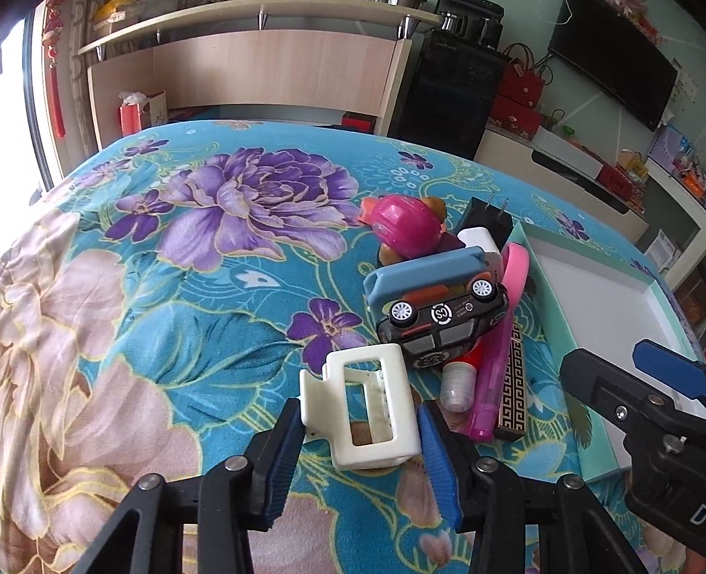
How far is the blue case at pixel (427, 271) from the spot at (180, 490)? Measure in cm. 14.3cm
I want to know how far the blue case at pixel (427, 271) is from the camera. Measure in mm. 154mm
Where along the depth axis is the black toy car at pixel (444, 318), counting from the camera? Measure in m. 0.141m
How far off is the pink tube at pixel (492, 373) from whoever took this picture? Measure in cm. 14.4cm
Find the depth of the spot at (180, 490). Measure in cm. 5.8cm
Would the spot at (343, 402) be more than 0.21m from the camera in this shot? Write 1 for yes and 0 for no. 0
